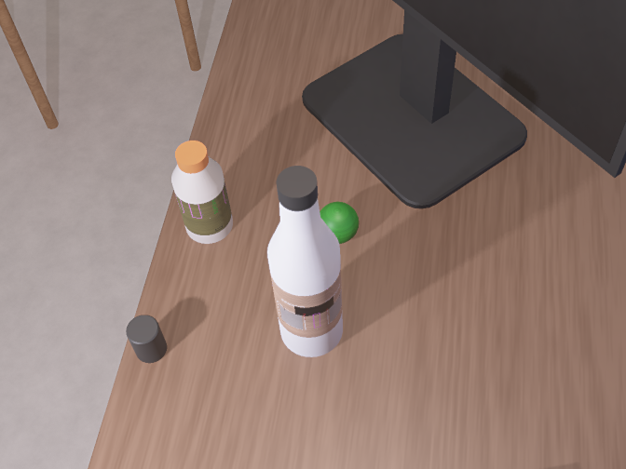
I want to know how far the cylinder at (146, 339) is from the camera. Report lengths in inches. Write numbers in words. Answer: Thirty inches.
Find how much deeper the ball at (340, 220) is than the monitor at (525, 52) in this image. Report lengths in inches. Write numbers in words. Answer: Four inches.
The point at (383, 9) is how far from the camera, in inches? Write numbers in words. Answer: Forty-one inches.
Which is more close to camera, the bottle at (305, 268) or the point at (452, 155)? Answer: The bottle at (305, 268).
